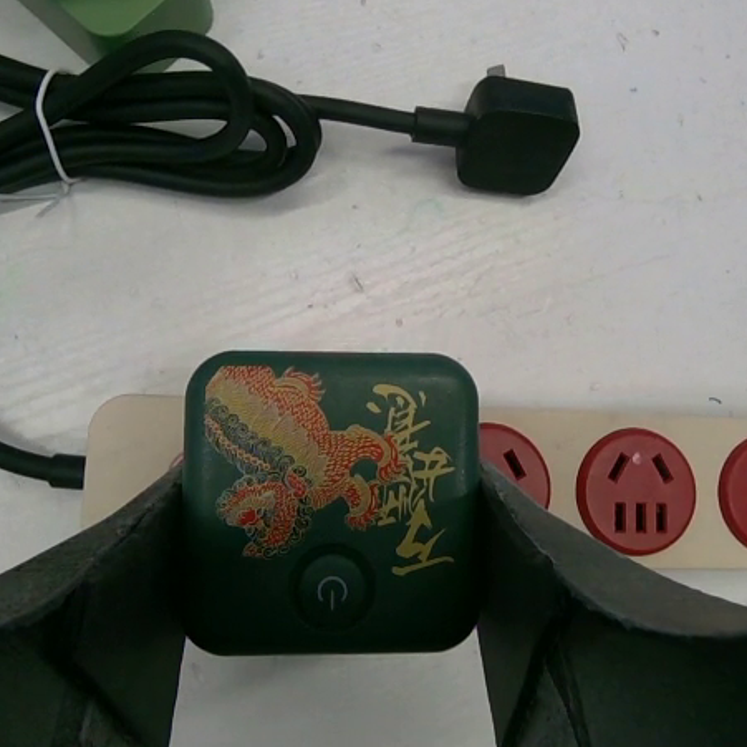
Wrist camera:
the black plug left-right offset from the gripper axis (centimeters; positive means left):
-5.4
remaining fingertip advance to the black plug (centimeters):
11.2
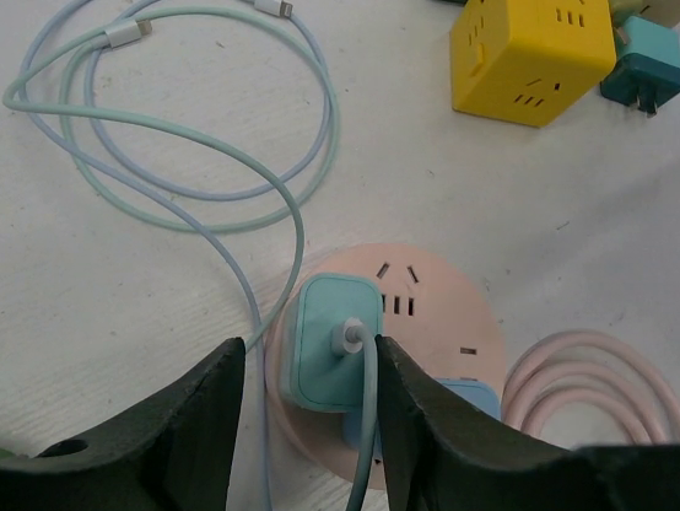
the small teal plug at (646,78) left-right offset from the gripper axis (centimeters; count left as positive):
-19.4
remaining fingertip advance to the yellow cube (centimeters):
14.5
